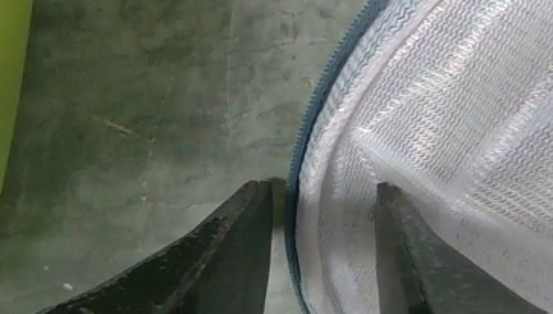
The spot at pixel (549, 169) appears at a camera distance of 135 millimeters.
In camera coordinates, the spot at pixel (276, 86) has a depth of 147 millimeters.
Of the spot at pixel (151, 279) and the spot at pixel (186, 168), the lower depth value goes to the spot at pixel (151, 279).
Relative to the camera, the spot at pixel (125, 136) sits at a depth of 161 millimeters.
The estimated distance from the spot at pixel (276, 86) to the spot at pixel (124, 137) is 40 millimeters.
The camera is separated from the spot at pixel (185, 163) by 161 millimeters.
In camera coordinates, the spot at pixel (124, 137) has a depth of 162 millimeters.
